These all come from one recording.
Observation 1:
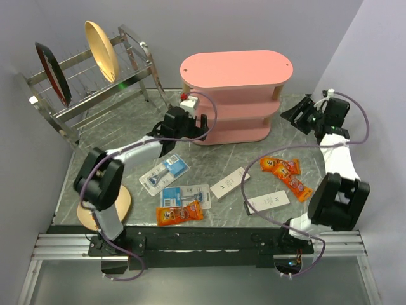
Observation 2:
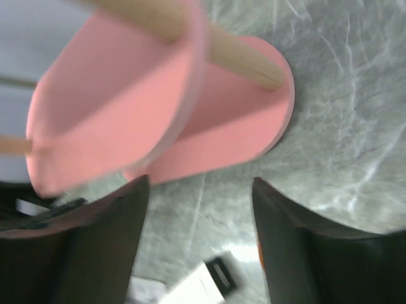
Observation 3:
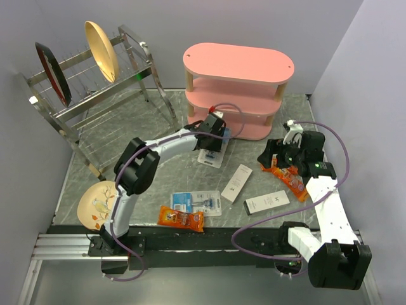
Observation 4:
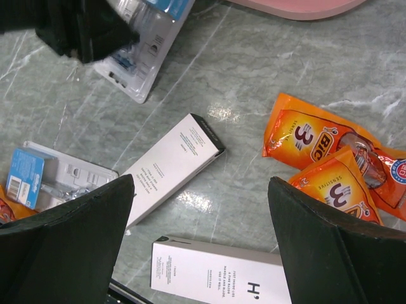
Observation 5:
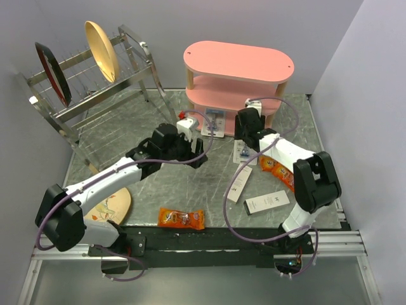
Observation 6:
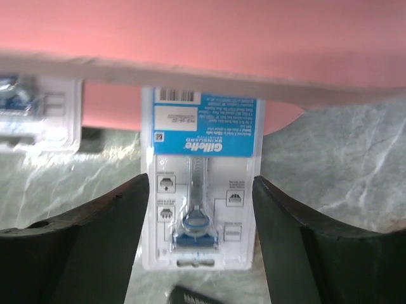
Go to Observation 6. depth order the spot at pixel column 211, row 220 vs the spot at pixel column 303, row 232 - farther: The spot at pixel column 211, row 220.
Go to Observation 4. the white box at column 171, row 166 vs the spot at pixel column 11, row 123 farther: The spot at pixel column 11, row 123.
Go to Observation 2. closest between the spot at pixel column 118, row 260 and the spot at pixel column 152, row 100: The spot at pixel column 118, row 260.
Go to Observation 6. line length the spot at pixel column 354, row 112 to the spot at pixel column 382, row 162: 0.059 m.
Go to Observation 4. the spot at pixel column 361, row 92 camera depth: 0.262 m.
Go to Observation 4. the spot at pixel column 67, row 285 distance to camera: 0.082 m.
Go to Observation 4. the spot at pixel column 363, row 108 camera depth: 0.261 m.
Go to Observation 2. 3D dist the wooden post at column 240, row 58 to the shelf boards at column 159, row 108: 0.090 m.
